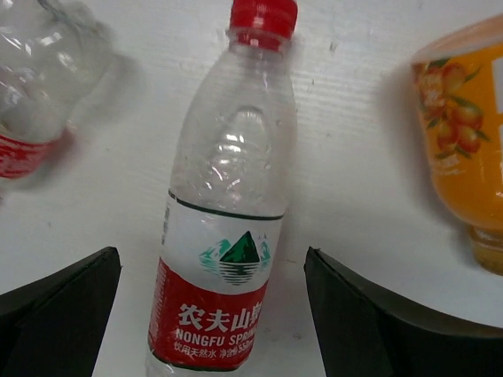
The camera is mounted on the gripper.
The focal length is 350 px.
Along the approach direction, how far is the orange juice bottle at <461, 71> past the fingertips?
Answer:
Roughly 4.4 cm ahead of the tips.
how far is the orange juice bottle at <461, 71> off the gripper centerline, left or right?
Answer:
9.5 cm to the right to line up with the orange juice bottle at <461, 71>.
